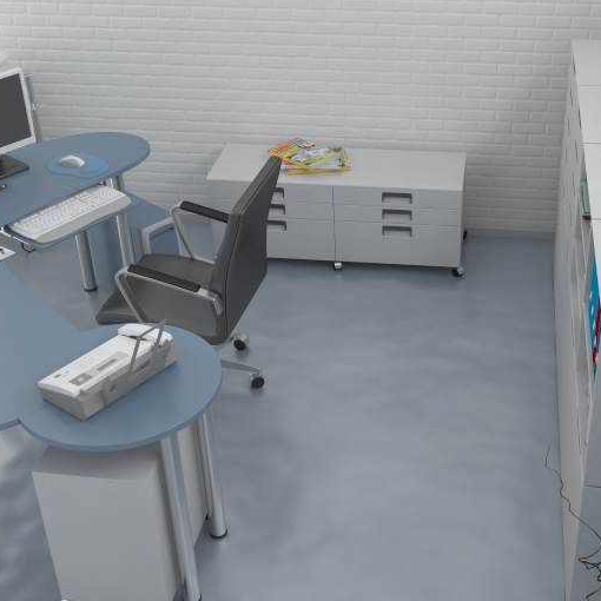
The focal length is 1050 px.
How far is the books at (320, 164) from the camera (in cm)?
512.3
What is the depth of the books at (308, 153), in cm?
512.4
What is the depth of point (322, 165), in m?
5.13
